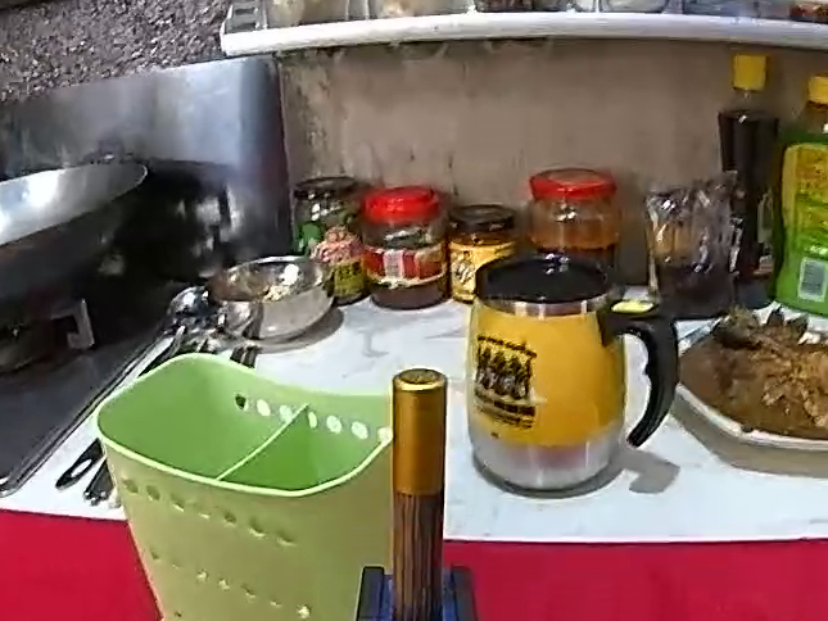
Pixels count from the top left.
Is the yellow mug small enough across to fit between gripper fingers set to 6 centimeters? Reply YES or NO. NO
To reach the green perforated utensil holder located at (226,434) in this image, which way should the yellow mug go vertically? down
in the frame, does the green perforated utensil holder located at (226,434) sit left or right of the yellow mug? left
